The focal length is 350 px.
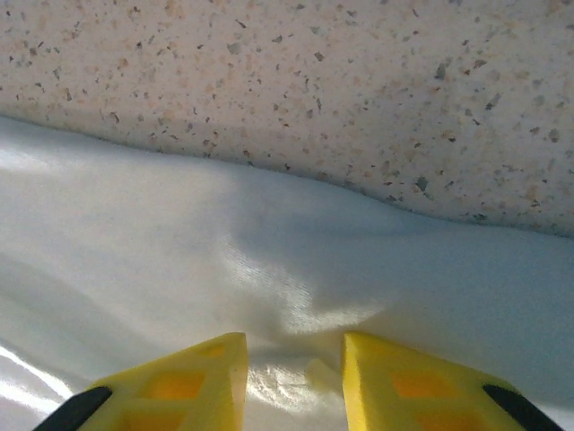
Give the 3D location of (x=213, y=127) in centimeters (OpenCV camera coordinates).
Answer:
(-2.6, -3.1, 11.9)

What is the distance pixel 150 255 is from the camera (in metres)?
0.14

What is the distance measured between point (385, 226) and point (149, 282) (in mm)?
94

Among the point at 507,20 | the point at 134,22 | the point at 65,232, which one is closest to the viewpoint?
the point at 507,20

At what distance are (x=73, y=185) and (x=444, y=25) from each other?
0.467ft

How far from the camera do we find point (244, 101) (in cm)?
11.4

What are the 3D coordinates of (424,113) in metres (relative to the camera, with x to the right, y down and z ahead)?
(0.039, -0.030, 0.100)

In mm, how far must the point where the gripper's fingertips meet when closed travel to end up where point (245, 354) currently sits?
13

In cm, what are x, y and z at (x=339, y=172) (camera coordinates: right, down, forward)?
(1.6, -1.5, 11.1)

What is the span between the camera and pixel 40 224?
0.499 feet

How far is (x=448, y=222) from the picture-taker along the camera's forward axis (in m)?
0.10

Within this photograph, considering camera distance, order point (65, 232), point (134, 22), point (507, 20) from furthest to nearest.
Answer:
point (65, 232) > point (134, 22) > point (507, 20)

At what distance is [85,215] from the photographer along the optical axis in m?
0.14

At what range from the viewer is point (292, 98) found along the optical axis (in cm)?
10.9

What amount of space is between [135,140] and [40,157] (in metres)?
0.04

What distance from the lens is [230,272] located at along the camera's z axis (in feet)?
0.40

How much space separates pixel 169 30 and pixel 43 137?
6.9 cm

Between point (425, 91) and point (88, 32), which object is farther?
point (88, 32)

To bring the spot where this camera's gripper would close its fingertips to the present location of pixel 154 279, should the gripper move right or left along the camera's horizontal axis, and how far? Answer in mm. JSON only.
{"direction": "left", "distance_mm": 54}

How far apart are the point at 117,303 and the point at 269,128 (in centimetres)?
10.0

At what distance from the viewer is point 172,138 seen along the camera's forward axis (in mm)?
125

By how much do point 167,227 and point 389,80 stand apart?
0.301 feet

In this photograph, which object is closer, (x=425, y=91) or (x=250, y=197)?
(x=425, y=91)

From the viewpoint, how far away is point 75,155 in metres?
0.14

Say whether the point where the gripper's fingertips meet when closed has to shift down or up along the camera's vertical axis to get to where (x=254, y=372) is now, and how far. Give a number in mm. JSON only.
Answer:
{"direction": "down", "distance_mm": 21}

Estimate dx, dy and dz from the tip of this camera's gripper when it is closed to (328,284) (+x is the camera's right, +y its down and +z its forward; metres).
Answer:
(0.011, -0.015, 0.014)
